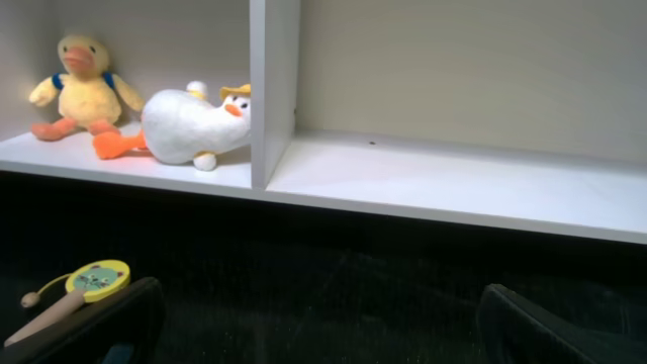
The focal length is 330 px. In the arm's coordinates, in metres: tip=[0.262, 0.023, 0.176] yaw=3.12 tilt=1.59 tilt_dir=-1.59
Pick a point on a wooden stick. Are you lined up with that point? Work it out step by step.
Wooden stick: at (76, 294)
Where the gripper would land if lowered vertically: below the image
Offset right in the image ≈ -0.201 m
Offset up in the image ≈ 0.124 m
Image right, in the arm's axes = (cos(yaw), sin(yaw)) = (cos(3.12), sin(3.12)) = (-1.000, 0.022)
Image up, in the arm's axes = (-sin(yaw), cos(yaw)) = (-0.022, -1.000)
Move = offset right × image right + offset up × image up = -0.201 × (-1.000, 0.022) + 0.124 × (-0.022, -1.000) = (0.198, -0.128) m
Target = tip + move = (0.262, 0.023) + (0.198, -0.128) = (0.460, -0.105) m
Distance to move = √(0.198² + (-0.128)²) = 0.236 m
Lined up (within 0.02 m)? 0.236 ≥ 0.02, so no
